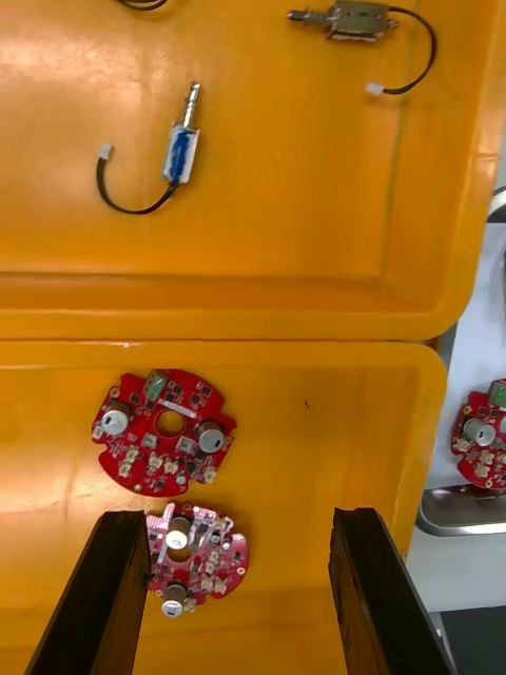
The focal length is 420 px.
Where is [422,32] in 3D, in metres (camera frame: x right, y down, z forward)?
(0.101, -0.166, 0.231)

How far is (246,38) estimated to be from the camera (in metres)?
0.226

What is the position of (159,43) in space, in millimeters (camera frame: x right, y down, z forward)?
(-45, -153, 222)

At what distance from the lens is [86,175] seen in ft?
0.778

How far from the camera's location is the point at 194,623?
1.140 feet

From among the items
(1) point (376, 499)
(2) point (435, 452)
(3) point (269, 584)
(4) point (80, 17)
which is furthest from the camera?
(3) point (269, 584)

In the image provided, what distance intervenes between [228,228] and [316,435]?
0.535 ft

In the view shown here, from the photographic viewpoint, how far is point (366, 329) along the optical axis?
0.708 feet

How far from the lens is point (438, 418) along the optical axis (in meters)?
0.238

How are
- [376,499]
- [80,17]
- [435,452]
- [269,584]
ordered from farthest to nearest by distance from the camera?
1. [269,584]
2. [435,452]
3. [376,499]
4. [80,17]

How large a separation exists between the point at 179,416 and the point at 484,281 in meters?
0.231

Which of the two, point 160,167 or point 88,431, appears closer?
point 160,167

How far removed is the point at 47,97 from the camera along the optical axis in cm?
22.3

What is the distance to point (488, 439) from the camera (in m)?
0.299

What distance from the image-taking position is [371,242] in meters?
0.270

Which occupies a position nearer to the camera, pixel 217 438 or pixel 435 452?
pixel 217 438

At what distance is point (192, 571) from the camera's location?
12.45 inches

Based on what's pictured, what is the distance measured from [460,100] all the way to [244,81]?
114 millimetres

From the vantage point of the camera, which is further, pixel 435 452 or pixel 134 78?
pixel 435 452

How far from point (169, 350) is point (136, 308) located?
0.086 ft

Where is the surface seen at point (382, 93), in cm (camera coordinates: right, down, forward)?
(7.7, -12.9, 22.7)

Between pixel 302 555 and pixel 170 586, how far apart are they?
0.356 ft

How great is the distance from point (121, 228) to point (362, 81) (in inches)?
6.53
